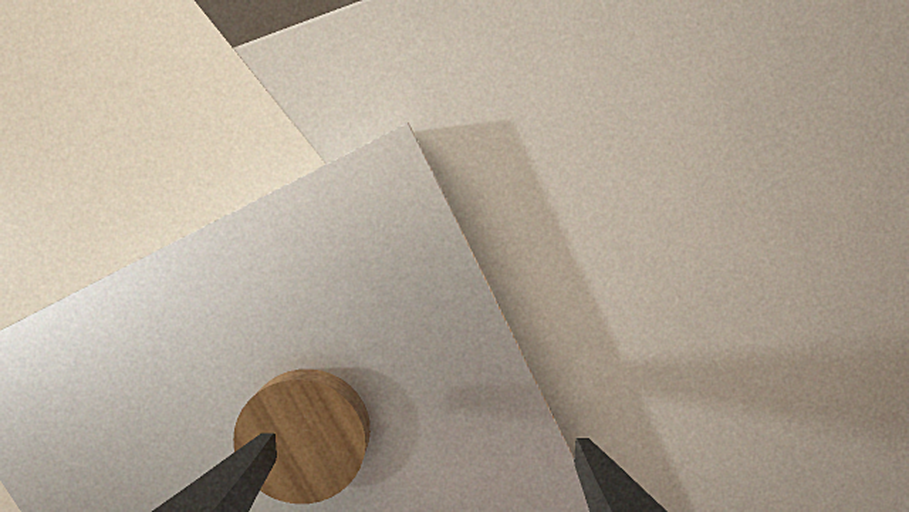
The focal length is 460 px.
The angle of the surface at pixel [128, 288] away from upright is 90 deg.
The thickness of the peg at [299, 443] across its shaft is 48 millimetres.
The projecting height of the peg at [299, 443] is 11 millimetres.
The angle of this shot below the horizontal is 83 deg.
